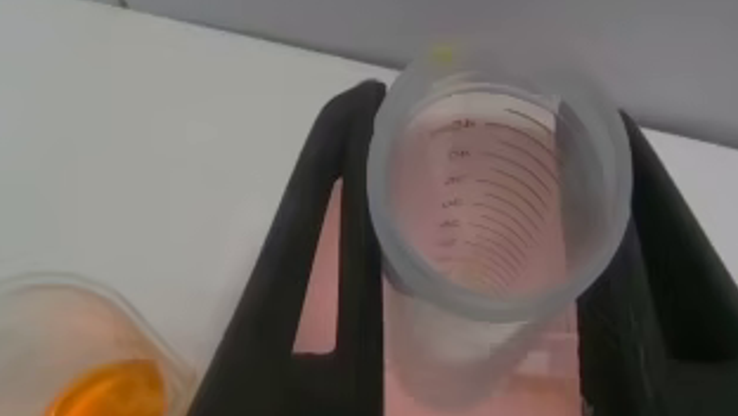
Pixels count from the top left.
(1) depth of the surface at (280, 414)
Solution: approximately 7.3 centimeters
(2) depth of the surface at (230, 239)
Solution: approximately 36.0 centimeters
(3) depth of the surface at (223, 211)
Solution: approximately 36.6 centimeters
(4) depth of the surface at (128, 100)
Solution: approximately 39.4 centimeters
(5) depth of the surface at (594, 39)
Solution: approximately 33.5 centimeters
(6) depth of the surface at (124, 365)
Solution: approximately 33.0 centimeters
